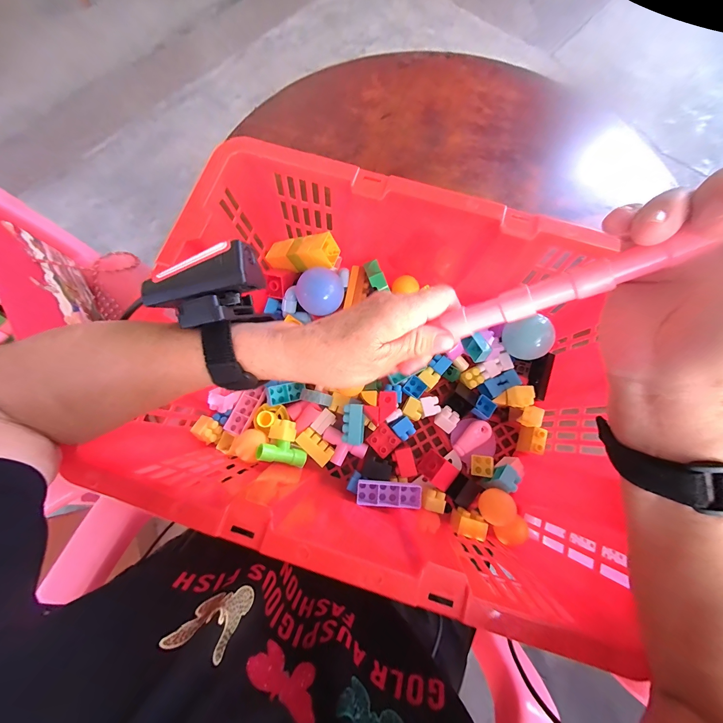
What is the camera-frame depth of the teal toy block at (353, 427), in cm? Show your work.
Opposite edges: (354, 403), (352, 445)
Physical size parallel to the image plane: about 5.1 cm
Size in pixels = sqrt((354 - 352)^2 + (445 - 403)^2) = 42 px
Focal length: about 300 px
Distance = focal length * physical size / size in pixels = 300 * 5.1 / 42 = 36.4 cm
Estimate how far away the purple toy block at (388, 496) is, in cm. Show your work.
Opposite edges: (356, 492), (422, 497)
Physical size parallel to the image plane: about 7.5 cm
Size in pixels = sqrt((422 - 356)^2 + (497 - 492)^2) = 66 px
Distance = focal length * physical size / size in pixels = 300 * 7.5 / 66 = 34.1 cm
